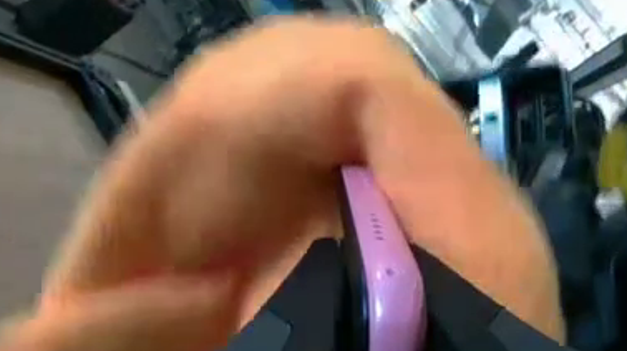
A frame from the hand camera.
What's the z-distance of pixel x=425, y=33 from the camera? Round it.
Roughly 517 centimetres.
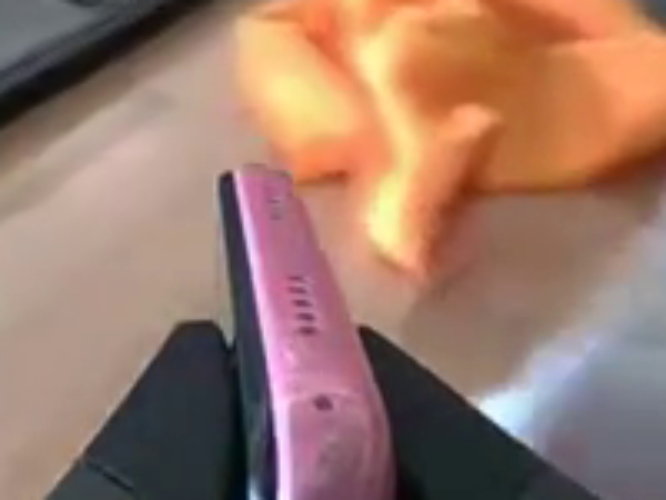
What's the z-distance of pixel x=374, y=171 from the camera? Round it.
Roughly 49 centimetres.
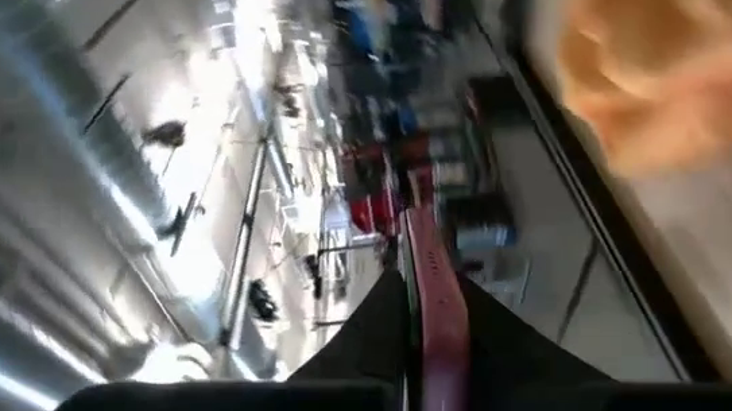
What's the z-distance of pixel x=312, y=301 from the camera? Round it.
Roughly 525 centimetres.
